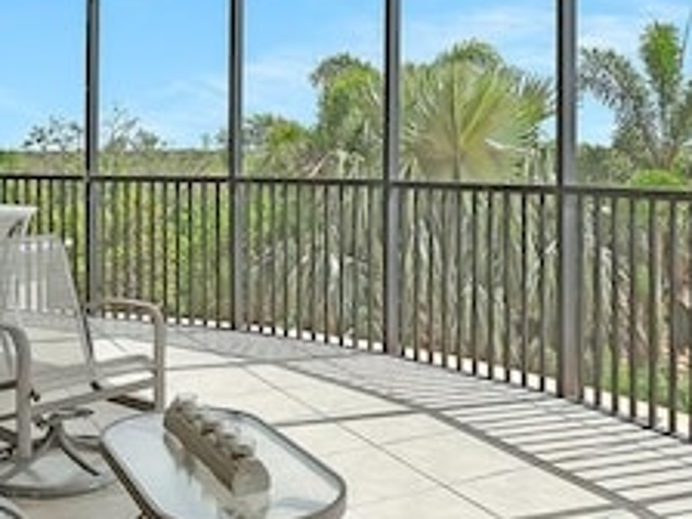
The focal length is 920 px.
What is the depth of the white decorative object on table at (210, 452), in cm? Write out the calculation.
Edge pixels: (168, 404), (267, 490)
Real size ≈ 30.9 cm
Size in the image = √((267 - 168)² + (490 - 404)²) = 131 px
Depth = focal length × real size / size in the image = 920 × 30.9 / 131 = 217.0 cm
